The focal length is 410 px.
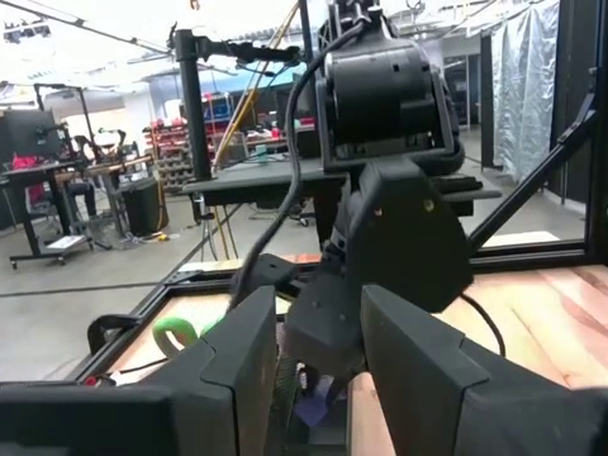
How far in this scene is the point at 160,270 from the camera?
3.406 meters

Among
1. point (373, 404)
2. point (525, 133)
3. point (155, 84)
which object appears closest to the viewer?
point (373, 404)

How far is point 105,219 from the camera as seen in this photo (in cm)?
466.5

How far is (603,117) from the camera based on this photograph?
607 mm

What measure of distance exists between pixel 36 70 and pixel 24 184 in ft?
5.297

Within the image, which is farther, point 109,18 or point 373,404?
point 109,18

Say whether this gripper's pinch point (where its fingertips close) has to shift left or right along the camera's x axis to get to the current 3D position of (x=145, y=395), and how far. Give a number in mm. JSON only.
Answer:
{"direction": "left", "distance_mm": 18}

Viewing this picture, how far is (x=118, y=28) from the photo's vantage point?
14.606ft

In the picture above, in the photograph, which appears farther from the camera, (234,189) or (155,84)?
(155,84)

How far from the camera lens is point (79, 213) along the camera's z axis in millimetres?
4521

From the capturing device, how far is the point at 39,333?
250.8 centimetres

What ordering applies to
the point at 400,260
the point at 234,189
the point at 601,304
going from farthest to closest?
1. the point at 234,189
2. the point at 601,304
3. the point at 400,260

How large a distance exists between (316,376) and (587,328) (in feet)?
1.201

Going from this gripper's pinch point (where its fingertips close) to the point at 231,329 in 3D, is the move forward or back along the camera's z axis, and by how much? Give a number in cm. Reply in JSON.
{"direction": "back", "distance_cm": 3.3}

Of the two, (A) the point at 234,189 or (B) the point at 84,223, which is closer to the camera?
(A) the point at 234,189

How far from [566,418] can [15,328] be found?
129.64 inches

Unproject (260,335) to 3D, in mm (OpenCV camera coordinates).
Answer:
(-8, 20, 77)

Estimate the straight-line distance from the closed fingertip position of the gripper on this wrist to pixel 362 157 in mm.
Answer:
161

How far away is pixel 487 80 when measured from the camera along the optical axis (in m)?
4.631

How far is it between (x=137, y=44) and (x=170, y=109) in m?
0.799

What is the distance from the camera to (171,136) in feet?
16.280

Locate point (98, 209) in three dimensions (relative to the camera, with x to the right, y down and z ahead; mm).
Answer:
(-2505, -222, 4844)

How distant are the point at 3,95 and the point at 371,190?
5978mm

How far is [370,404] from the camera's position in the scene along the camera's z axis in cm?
42.8

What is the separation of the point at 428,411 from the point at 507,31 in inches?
198.66

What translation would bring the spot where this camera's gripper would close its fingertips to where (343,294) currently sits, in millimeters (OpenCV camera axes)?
(22, 23, 160)

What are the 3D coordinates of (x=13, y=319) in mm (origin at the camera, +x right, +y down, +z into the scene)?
(-2048, 648, 2749)
